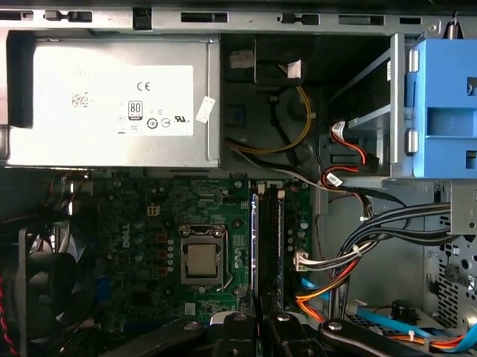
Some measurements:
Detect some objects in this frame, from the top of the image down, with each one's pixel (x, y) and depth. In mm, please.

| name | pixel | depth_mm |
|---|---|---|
| white cable connector | [242, 59] | 242 |
| yellow wire | [307, 127] | 279 |
| black cable bundle | [373, 231] | 265 |
| green motherboard | [168, 249] | 316 |
| white cable connector | [299, 254] | 302 |
| black cooling fan | [59, 282] | 218 |

